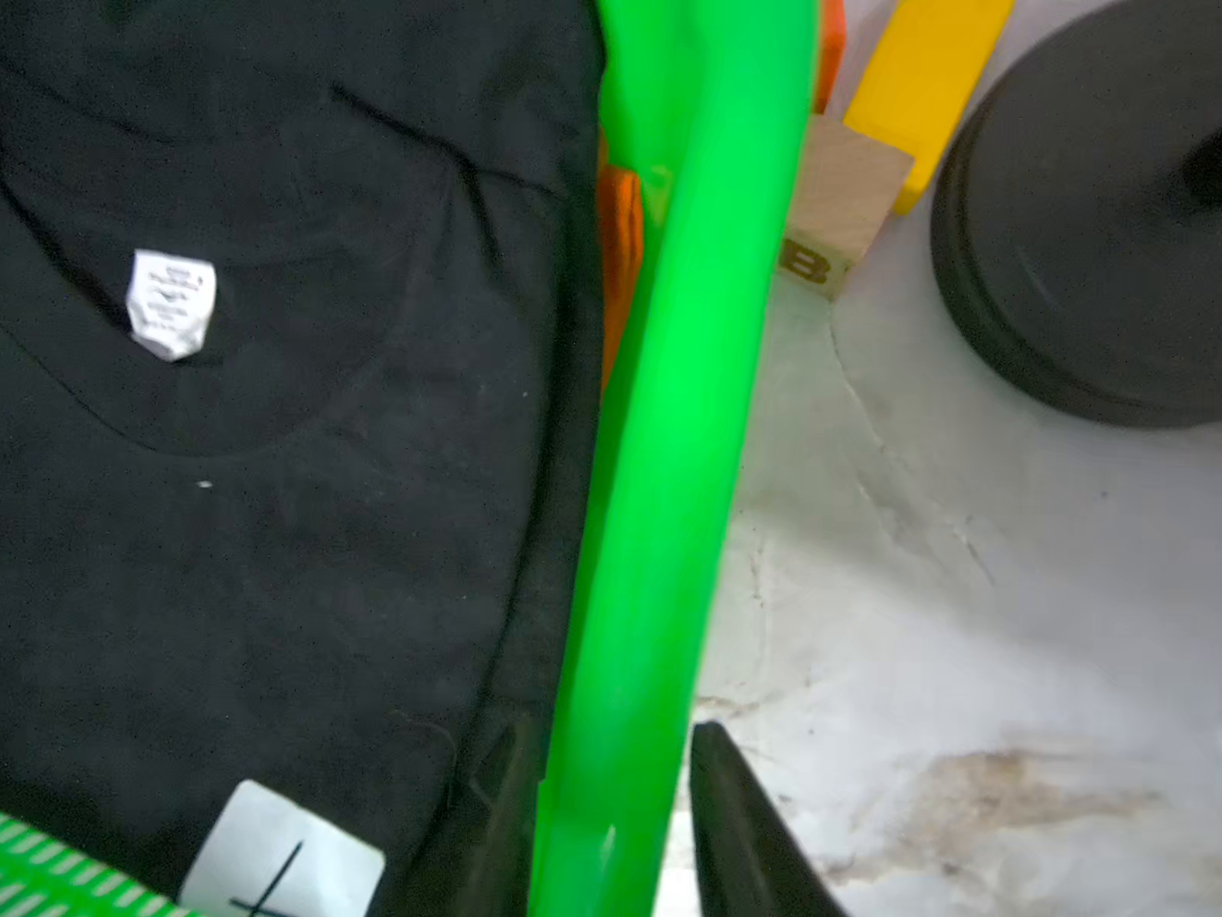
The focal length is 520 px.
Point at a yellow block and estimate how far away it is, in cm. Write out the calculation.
Position in the image: (941, 36)
Edges: (868, 65), (963, 110)
Span in pixels = sqrt((963 - 868)^2 + (110 - 65)^2) = 105 px
Actual span ≈ 2.9 cm
Depth = focal length * actual span / span in pixels = 520 * 2.9 / 105 = 14.4 cm
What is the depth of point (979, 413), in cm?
15.3
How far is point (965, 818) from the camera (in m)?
0.147
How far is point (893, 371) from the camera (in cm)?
15.8
